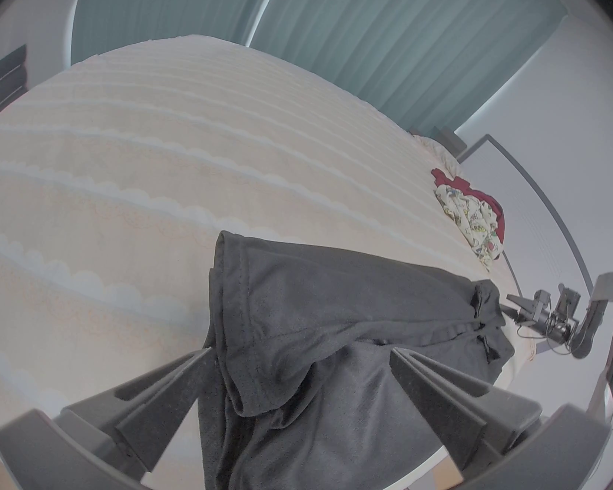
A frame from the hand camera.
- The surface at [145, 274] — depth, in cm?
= 10.0
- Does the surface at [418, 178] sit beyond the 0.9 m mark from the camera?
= no
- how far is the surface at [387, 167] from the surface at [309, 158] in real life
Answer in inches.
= 9.7
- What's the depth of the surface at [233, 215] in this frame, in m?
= 0.158
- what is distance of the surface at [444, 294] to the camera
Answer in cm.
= 22.9
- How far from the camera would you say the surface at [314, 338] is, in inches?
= 4.7
